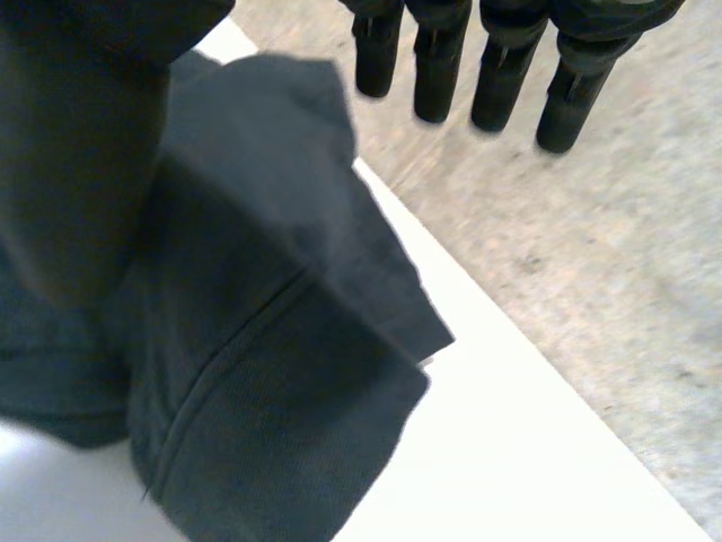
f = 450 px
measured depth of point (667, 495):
52 centimetres.
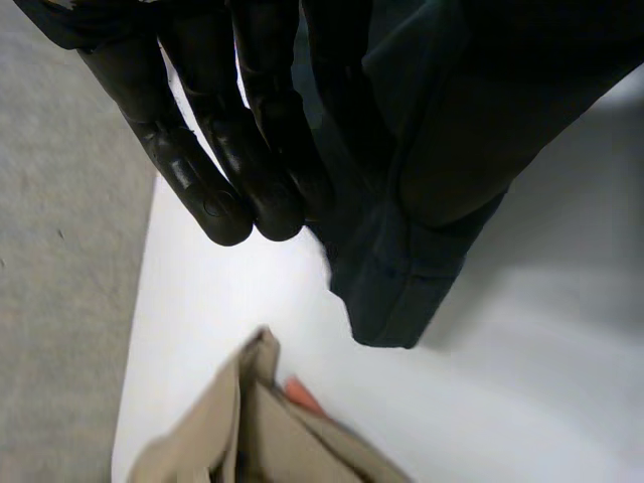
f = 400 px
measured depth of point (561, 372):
14 centimetres.
